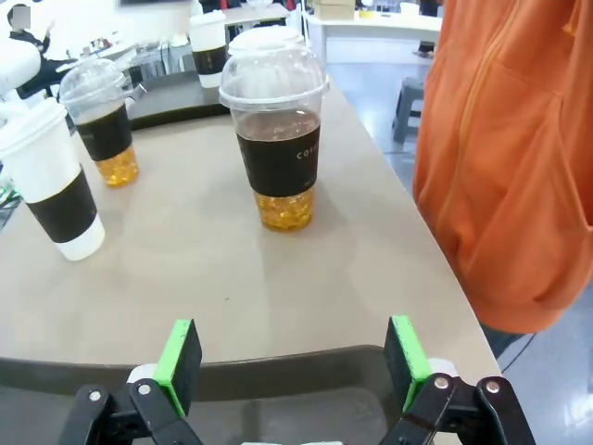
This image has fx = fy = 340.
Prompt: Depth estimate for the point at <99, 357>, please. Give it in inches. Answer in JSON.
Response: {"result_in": 9.4}

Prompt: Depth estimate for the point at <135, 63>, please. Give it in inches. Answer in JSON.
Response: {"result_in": 77.0}

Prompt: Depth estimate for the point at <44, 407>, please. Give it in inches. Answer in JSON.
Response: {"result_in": 7.7}

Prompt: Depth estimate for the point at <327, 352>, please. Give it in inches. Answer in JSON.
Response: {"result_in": 8.3}

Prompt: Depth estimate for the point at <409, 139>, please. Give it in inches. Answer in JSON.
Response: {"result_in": 90.3}

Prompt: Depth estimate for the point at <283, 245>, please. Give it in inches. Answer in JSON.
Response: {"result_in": 12.9}

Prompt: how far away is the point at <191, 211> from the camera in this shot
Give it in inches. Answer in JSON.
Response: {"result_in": 14.8}

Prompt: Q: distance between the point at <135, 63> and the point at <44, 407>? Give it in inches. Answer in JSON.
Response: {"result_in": 94.0}

